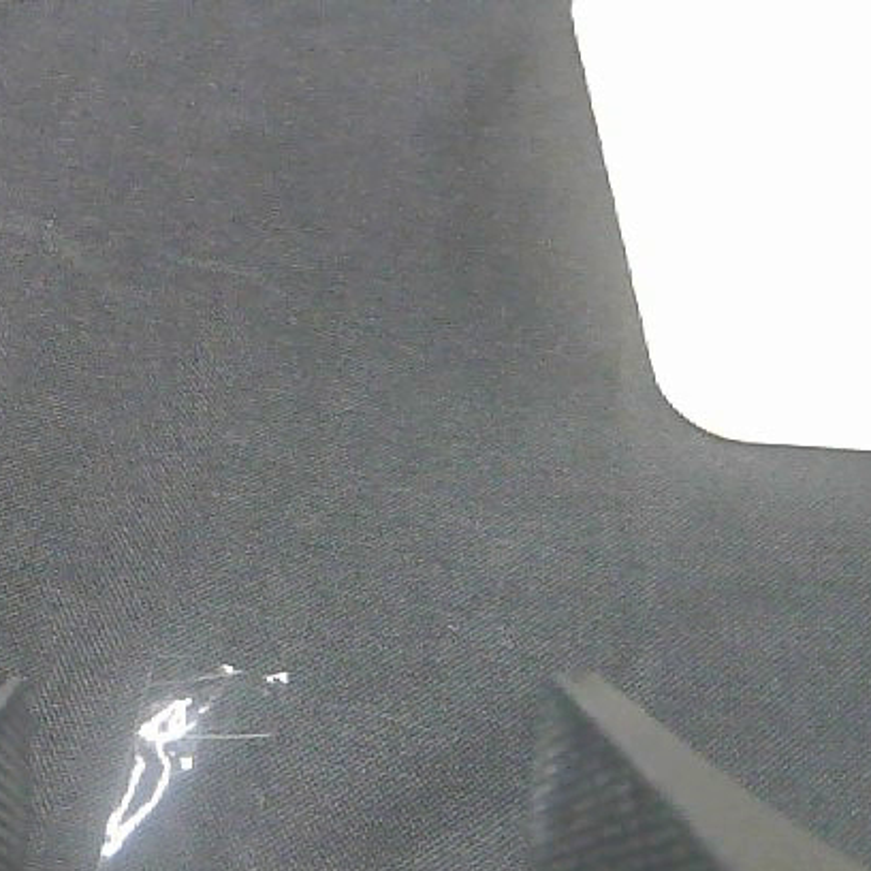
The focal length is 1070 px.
- measured fingertip distance to the black table cloth seen at 240,321: 33.5 centimeters.
